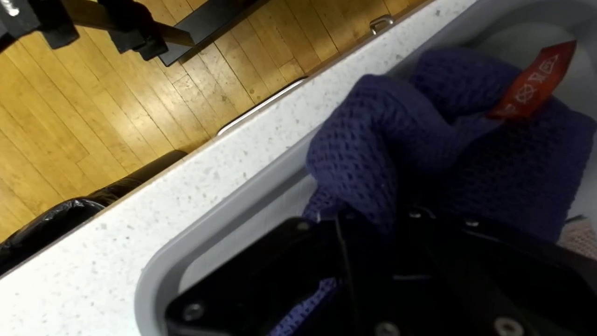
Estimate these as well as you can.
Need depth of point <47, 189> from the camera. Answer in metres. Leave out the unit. 1.096
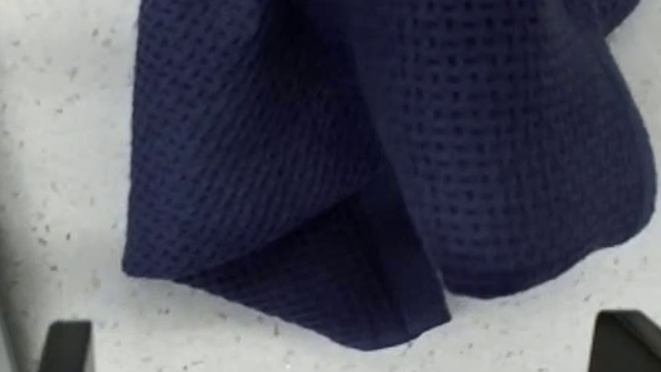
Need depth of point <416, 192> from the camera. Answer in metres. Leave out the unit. 0.231
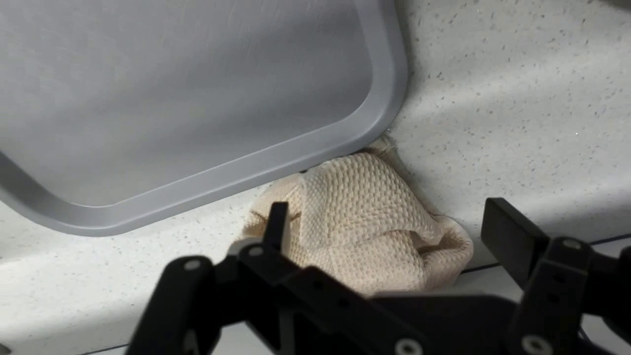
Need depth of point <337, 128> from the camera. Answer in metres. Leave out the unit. 0.264
